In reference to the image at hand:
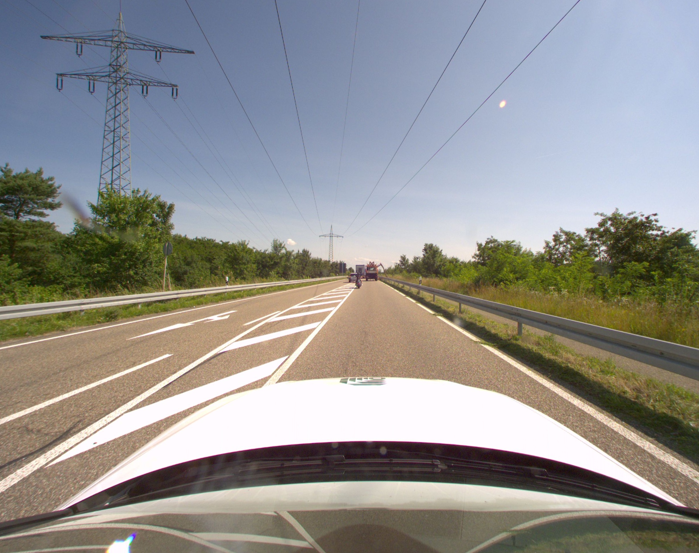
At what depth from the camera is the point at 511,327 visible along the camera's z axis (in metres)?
6.67

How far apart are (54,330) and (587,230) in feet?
94.0

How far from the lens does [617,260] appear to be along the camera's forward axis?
15.7 metres

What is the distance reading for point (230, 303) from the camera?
14.6m

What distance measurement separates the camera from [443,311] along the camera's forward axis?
10.5m

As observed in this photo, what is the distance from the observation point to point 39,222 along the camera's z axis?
1090 inches

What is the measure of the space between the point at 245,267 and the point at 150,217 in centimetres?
1548

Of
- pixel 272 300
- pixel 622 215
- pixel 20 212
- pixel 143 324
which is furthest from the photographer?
pixel 20 212

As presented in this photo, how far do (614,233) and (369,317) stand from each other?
51.9 feet

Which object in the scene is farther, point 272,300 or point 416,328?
point 272,300

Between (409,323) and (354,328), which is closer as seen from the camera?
(354,328)

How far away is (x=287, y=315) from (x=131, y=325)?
460 cm

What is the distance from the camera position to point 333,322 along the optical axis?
873cm

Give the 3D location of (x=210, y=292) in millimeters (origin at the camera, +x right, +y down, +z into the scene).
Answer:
(-7304, 819, 15043)

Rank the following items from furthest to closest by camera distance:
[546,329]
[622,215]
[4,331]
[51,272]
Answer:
1. [51,272]
2. [622,215]
3. [4,331]
4. [546,329]

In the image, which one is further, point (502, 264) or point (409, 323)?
point (502, 264)

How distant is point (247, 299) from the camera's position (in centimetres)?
1689

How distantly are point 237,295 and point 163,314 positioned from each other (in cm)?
637

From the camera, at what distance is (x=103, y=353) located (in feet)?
18.6

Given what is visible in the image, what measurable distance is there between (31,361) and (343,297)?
13.5 metres

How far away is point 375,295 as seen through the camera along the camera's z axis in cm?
1884

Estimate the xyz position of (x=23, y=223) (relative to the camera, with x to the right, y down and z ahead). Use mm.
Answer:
(-29689, -4749, 26494)

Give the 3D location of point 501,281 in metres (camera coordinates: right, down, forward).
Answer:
(10.01, 0.34, 18.14)
